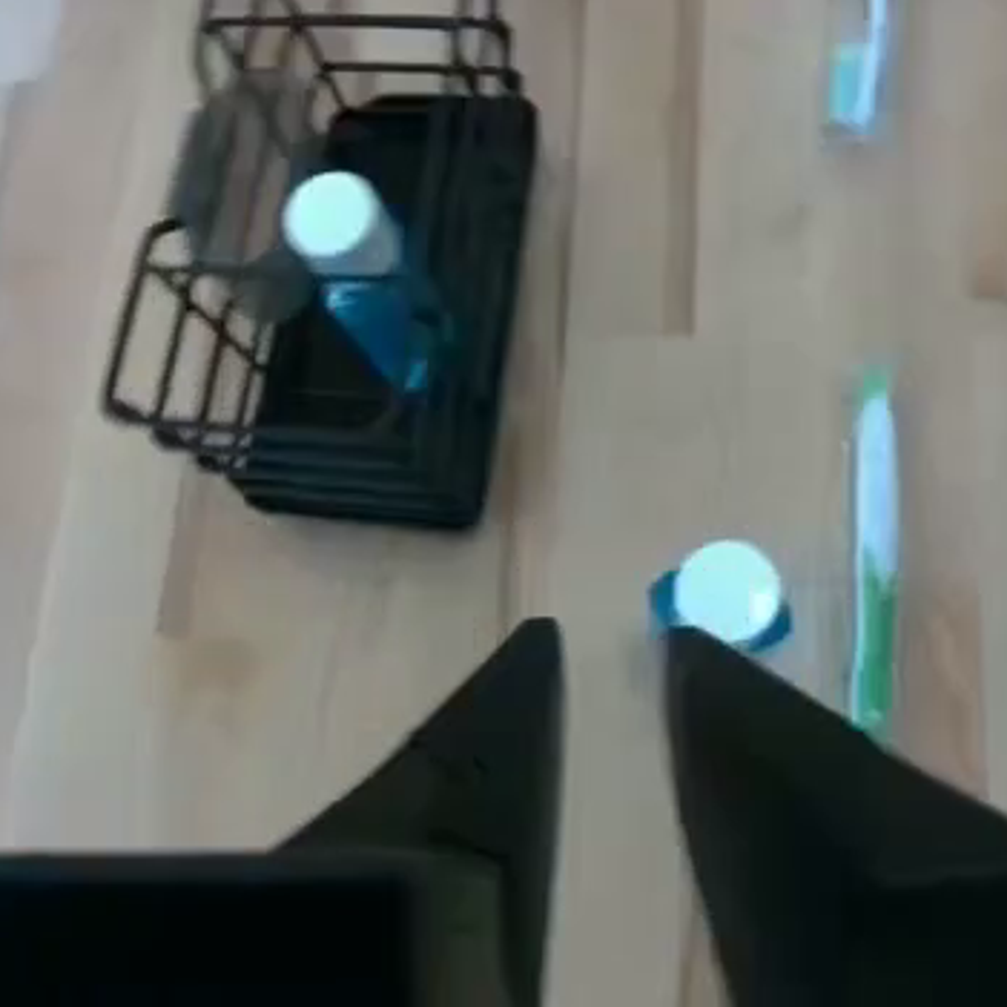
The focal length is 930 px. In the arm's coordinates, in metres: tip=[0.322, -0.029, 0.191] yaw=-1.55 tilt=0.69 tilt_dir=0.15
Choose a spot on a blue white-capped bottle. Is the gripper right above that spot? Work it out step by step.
Blue white-capped bottle: at (342, 236)
Going straight down, the gripper lands at: (627, 762)
Error right in the image ≈ -0.069 m
Error up in the image ≈ 0.128 m
Image right, in the arm's axes = (cos(yaw), sin(yaw)) = (cos(-1.55), sin(-1.55)) = (0.021, -1.000)
Image up, in the arm's axes = (-sin(yaw), cos(yaw)) = (1.000, 0.021)
Move = error right × image right + error up × image up = -0.069 × (0.021, -1.000) + 0.128 × (1.000, 0.021) = (0.127, 0.072) m
Target = tip + move = (0.322, -0.029) + (0.127, 0.072) = (0.449, 0.043) m
Length of the move = √(0.127² + 0.072²) = 0.146 m
Lined up (within 0.02 m)? 0.146 ≥ 0.02, so no
